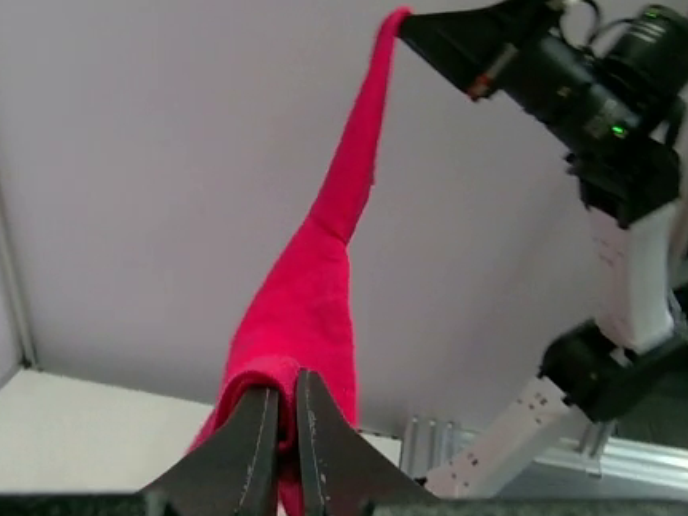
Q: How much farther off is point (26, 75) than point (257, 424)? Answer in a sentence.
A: It's 83.2 cm farther away.
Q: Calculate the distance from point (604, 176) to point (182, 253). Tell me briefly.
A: Close to 67.1 cm.
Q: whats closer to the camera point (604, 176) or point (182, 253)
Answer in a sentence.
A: It's point (604, 176).
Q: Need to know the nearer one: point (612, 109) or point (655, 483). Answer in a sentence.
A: Point (612, 109) is closer.
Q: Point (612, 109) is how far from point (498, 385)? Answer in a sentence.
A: That's roughly 58.8 cm.
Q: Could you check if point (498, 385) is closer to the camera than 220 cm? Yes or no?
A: Yes
